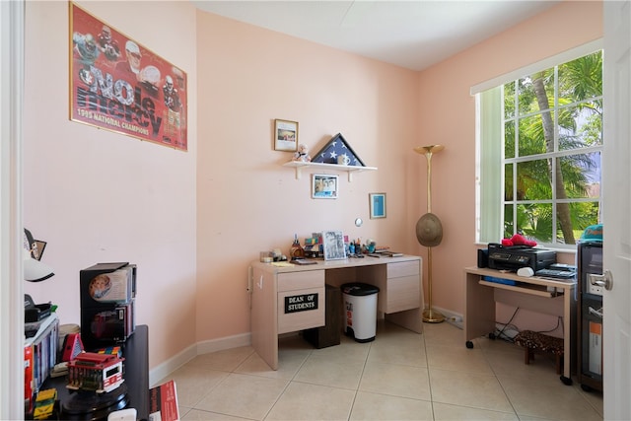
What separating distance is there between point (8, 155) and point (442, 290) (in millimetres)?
3614

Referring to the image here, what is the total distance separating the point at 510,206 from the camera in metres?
2.95

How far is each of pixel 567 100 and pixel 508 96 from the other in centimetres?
51

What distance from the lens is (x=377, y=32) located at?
2.85 m

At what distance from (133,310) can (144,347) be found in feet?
0.61

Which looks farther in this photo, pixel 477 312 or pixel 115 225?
pixel 477 312

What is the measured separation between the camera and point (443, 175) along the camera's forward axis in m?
3.39

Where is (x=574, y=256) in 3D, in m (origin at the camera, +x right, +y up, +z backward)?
(2.07, -0.37, -2.42)

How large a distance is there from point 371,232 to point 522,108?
1.87 m

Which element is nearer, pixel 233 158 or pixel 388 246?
pixel 233 158

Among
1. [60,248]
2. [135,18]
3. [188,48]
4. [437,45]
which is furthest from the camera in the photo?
[437,45]

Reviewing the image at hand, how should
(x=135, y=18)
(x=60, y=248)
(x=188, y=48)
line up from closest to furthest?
(x=60, y=248), (x=135, y=18), (x=188, y=48)

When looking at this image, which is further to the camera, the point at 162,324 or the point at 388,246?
the point at 388,246

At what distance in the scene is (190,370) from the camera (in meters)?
2.26

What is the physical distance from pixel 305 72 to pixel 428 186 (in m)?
1.80

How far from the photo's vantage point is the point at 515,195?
291cm

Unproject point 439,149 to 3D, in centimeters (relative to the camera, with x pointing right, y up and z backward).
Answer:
(131, 65, -320)

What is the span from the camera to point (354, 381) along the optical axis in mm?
2104

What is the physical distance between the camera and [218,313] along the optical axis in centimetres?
260

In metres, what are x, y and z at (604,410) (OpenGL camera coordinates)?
(1.10, -0.76, -1.15)

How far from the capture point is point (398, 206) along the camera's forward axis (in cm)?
355

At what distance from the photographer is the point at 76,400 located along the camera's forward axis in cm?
82

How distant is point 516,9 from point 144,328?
3492 millimetres
